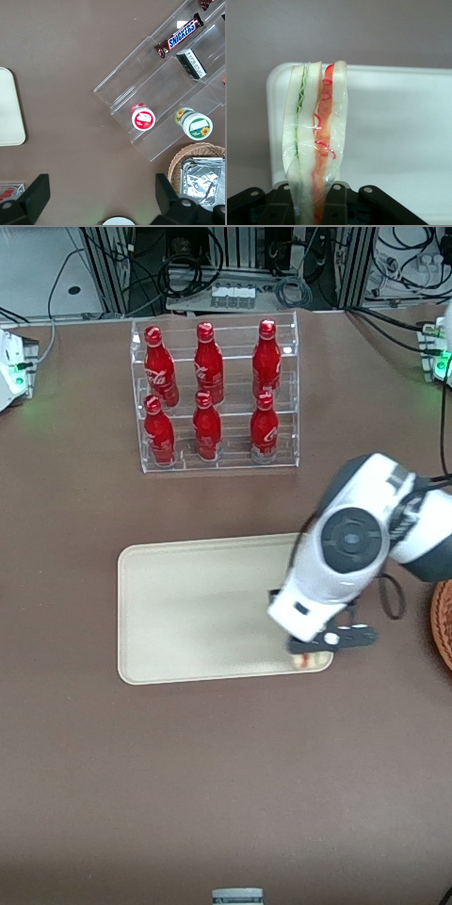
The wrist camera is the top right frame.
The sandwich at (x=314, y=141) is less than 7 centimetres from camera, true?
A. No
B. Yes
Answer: A
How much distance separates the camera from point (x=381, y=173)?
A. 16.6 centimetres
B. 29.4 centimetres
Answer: B
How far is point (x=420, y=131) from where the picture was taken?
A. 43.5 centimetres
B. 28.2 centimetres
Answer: B
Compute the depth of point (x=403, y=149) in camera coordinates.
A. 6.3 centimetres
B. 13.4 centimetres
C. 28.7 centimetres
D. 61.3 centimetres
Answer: C
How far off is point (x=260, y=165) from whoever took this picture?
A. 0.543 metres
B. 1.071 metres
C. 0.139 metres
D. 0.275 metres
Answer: D
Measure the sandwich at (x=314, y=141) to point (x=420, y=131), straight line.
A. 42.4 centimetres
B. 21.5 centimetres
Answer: B
